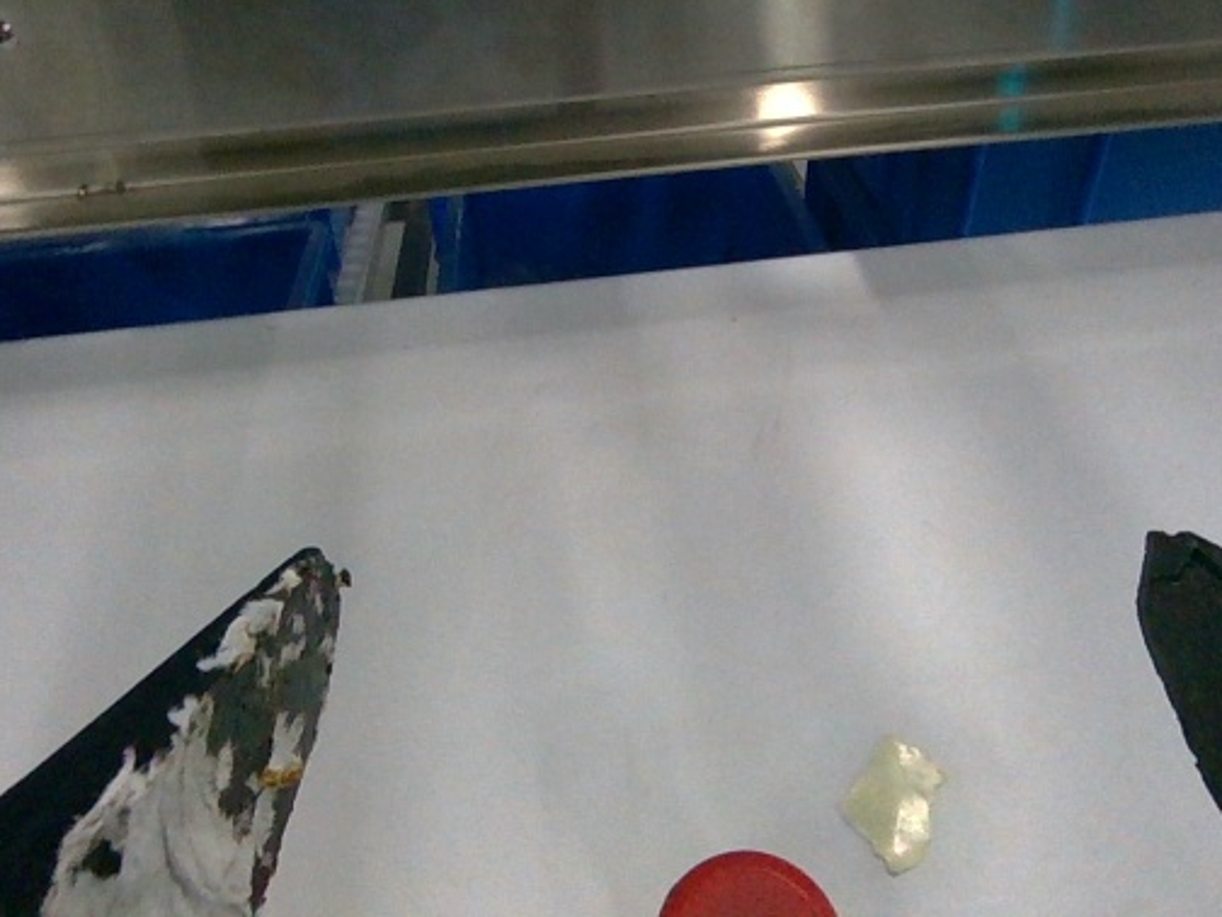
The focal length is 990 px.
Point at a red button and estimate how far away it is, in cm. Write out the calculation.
Position in the image: (733, 881)
Endpoints: (677, 884), (815, 884)
Apparent size = 815 - 677 = 138 px
True size ~ 2.8 cm
Distance from the camera = focal length * true size / apparent size = 990 * 2.8 / 138 = 20.1 cm
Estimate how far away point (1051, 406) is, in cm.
39.1
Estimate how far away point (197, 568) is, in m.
0.345
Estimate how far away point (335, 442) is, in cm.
38.3
